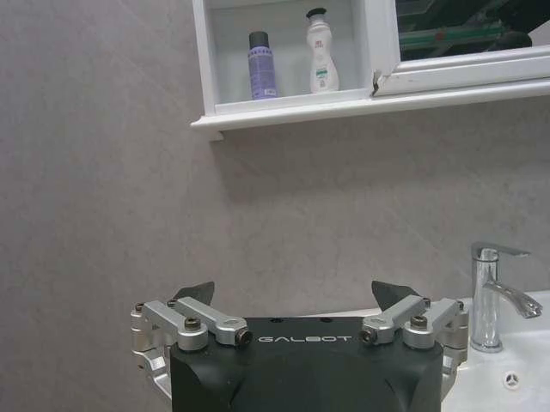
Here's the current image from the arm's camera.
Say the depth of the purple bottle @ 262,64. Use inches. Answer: 22.5 in.
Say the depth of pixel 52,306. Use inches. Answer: 27.2 in.
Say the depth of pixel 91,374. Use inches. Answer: 27.5 in.
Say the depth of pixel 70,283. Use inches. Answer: 27.0 in.
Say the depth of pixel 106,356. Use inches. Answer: 27.4 in.
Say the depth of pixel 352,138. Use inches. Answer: 25.9 in.
